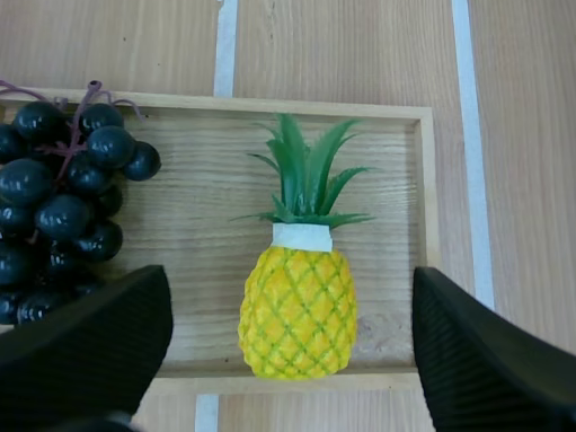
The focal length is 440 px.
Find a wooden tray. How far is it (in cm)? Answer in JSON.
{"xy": [176, 214], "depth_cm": 25.2}
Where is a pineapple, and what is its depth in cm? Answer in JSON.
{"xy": [299, 308], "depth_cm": 19.4}
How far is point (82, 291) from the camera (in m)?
0.205
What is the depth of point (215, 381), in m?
0.221
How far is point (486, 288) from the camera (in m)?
0.273
